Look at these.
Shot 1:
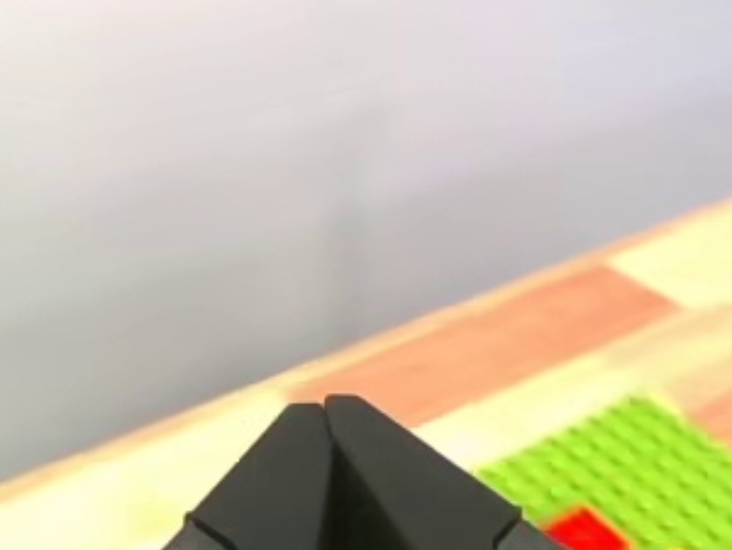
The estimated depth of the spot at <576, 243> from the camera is 1568 millimetres.
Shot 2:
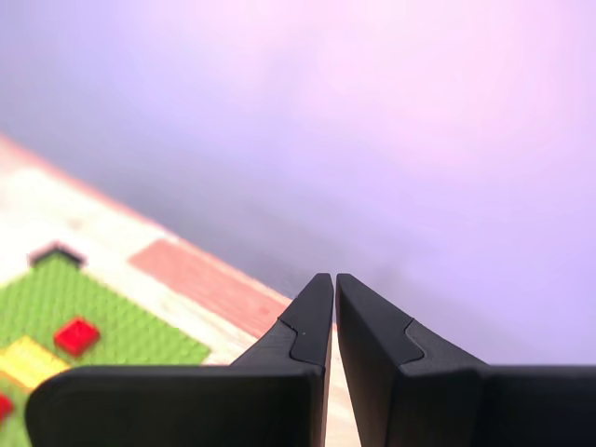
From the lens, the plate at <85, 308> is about 452 millimetres away.
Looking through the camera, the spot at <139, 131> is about 1221 millimetres away.
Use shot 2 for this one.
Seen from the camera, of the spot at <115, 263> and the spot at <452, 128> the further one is the spot at <452, 128>.
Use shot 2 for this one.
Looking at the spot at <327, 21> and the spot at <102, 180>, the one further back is the spot at <102, 180>.
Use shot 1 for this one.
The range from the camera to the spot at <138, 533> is 512 millimetres.
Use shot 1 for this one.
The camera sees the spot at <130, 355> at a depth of 1194 millimetres.
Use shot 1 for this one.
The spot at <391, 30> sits 1215 millimetres from the camera.
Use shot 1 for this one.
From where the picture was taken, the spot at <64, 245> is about 1078 millimetres away.
